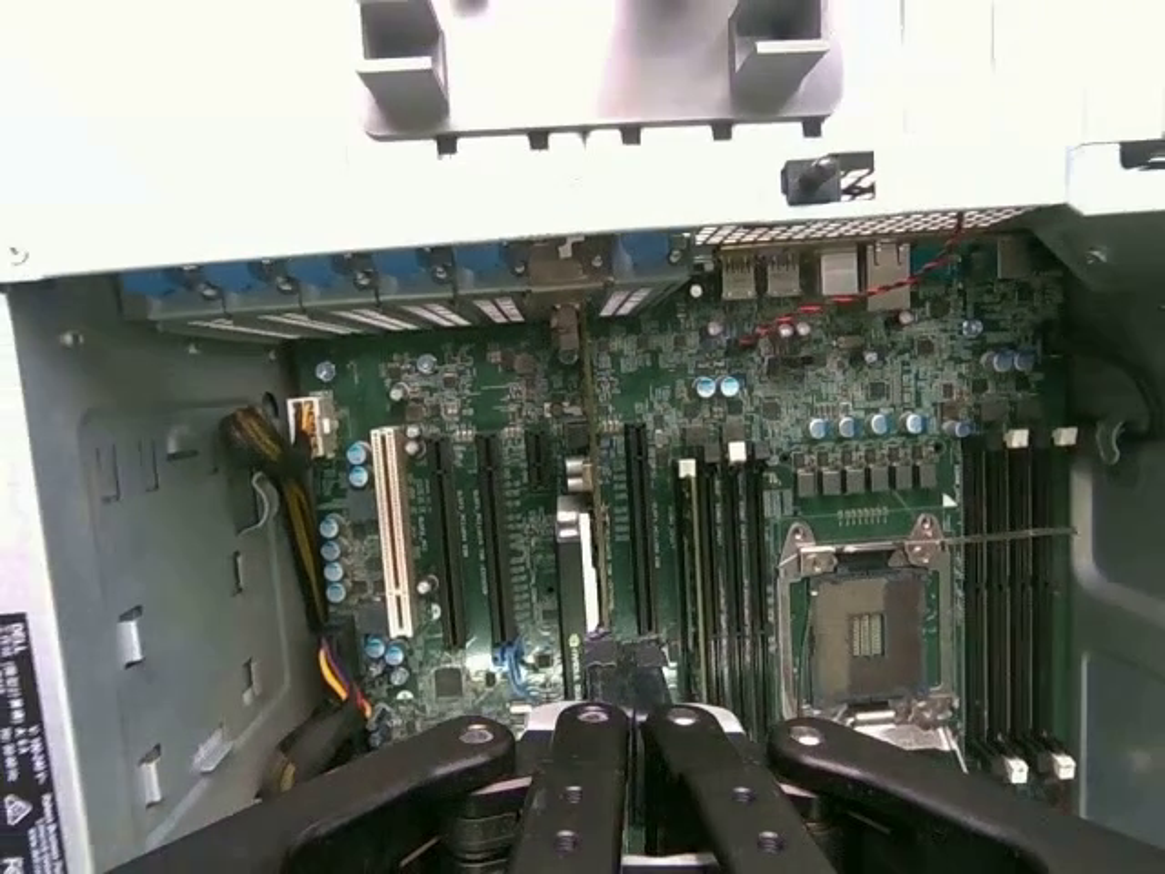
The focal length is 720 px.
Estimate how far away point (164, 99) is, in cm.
30.0
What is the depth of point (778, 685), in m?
0.311
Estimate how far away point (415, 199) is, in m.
0.145
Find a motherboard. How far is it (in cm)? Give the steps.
Position in the image: (774, 487)
Edge pixels: (320, 518), (1066, 502)
Span in pixels = √((1066 - 320)² + (518 - 502)²) = 746 px
Real span ≈ 31.9 cm
Depth = focal length × real span / span in pixels = 720 × 31.9 / 746 = 30.8 cm
